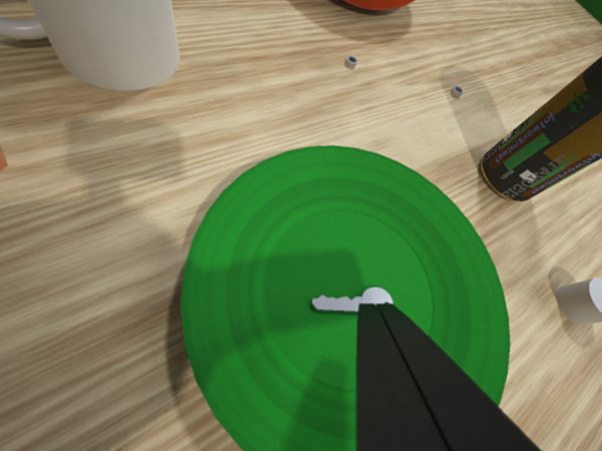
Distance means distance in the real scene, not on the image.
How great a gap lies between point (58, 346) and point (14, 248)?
0.05 metres

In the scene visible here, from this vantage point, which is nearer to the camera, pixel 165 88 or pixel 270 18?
pixel 165 88

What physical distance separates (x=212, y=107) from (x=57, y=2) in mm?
87

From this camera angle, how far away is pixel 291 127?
224 millimetres

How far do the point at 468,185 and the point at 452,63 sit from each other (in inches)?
6.19

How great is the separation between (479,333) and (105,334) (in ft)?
0.65

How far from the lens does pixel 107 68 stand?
0.19 m

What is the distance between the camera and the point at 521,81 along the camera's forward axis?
0.33m

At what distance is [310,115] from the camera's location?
0.23 metres

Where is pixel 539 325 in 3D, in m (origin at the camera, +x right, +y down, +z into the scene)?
(0.166, 0.069, 0.199)

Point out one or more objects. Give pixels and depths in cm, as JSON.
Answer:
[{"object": "mug", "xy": [95, 17], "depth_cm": 16.4}, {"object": "cap", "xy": [590, 301], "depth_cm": 18.9}, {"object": "can", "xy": [594, 111], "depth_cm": 16.8}, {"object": "key", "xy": [352, 303], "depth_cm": 17.0}, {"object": "plate", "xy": [336, 251], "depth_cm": 18.5}]

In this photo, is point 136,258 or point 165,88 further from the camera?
point 165,88

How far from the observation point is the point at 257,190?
0.578 ft

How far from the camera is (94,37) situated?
17.3 cm

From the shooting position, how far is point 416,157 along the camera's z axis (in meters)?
0.24

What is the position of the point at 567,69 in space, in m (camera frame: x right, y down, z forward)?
(0.345, -0.202, 0.367)

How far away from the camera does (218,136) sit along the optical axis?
20.7 centimetres
